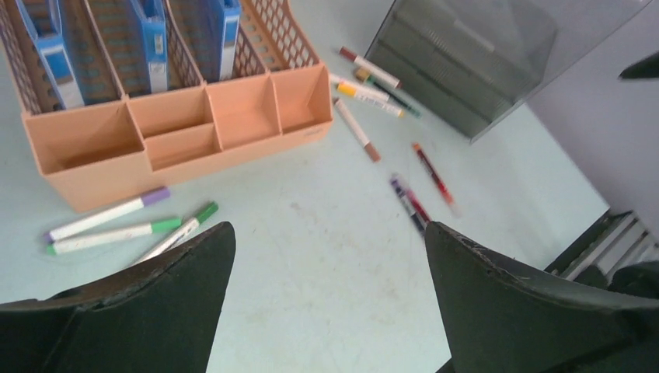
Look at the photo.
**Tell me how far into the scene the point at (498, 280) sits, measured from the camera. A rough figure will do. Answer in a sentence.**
Seen from the camera, the point at (498, 280) lies at a depth of 8 cm.

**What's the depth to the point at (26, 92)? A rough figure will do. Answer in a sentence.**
The picture puts the point at (26, 92) at a depth of 33 cm.

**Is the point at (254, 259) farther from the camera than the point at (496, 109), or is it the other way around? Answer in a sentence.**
Given the point at (254, 259) and the point at (496, 109), the farther one from the lens is the point at (496, 109).

